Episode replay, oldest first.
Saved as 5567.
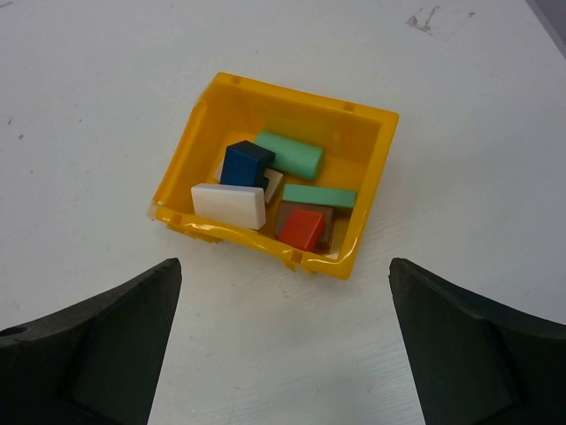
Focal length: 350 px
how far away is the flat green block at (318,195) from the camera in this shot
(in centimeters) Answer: That's 26.6 centimeters.
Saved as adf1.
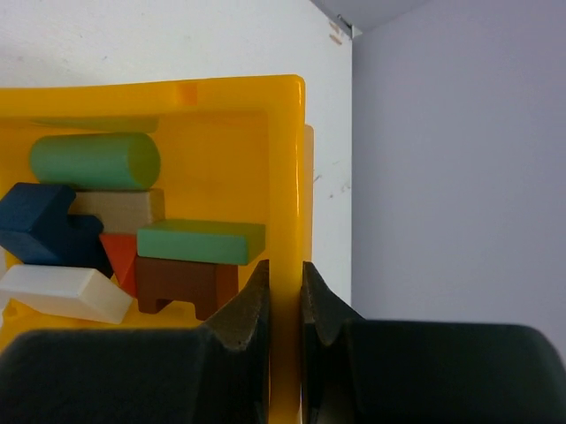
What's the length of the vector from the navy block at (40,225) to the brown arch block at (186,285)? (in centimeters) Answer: roughly 6.0 centimeters
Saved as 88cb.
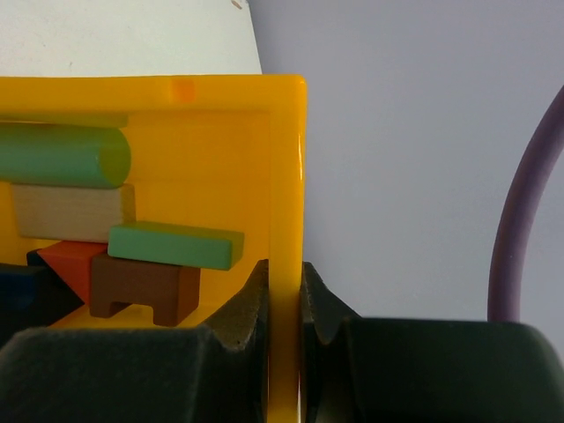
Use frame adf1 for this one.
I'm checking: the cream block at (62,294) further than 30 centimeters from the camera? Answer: Nope
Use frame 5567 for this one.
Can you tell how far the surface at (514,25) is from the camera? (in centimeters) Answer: It's roughly 31.4 centimeters from the lens.
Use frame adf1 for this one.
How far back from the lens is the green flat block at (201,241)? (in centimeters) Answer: Roughly 14.2 centimeters.
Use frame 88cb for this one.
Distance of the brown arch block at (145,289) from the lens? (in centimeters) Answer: Approximately 15.4 centimeters.
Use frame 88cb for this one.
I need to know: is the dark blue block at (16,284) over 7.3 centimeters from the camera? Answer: Yep
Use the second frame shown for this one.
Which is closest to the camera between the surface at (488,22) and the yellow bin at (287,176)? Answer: Looks like the yellow bin at (287,176).
